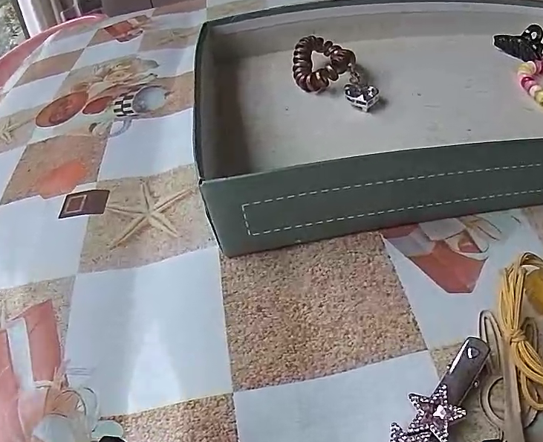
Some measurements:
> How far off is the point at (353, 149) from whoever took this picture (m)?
About 0.215 meters from the camera.
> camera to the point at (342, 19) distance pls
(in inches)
12.5 inches or so.
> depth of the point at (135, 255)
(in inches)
The camera is 7.4 inches from the point at (135, 255).
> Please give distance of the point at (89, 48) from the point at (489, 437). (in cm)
The distance is about 46.8 centimeters.
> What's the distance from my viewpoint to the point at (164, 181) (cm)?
The point at (164, 181) sits about 22.6 centimeters away.
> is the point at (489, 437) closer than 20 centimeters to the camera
Yes.
